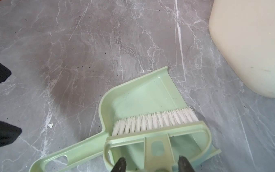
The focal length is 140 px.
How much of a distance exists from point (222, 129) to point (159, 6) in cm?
26.6

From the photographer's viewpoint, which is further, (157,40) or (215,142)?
(157,40)

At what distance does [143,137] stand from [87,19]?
279 millimetres

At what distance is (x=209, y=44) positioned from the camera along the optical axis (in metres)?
0.24

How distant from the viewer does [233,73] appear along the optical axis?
203mm

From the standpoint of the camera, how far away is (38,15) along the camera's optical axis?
1.139 ft

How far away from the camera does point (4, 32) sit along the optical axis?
330mm

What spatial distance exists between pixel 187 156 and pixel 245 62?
138 millimetres

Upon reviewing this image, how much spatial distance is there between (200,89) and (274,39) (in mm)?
99

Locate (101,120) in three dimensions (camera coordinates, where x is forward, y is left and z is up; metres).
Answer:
(0.170, 0.041, -0.039)

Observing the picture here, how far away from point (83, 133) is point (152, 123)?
0.10m

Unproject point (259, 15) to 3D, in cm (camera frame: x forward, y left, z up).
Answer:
(13.3, -13.1, 7.1)

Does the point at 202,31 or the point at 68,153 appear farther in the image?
the point at 202,31

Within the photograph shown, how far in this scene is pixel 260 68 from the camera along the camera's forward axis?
0.498 ft

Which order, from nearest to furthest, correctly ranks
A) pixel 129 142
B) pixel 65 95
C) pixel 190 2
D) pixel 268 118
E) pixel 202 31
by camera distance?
pixel 129 142
pixel 268 118
pixel 65 95
pixel 202 31
pixel 190 2

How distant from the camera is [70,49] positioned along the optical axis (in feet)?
0.91

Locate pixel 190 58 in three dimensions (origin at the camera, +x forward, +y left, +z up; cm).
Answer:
(22.9, -9.3, 4.5)

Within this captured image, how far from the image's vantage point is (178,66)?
22.5 cm

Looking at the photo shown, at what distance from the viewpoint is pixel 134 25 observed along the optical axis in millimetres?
287

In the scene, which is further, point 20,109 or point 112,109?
point 20,109

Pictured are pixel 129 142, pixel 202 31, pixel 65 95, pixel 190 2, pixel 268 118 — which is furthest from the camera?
pixel 190 2

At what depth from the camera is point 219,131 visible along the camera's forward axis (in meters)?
0.17

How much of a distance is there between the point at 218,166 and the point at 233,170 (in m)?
0.02
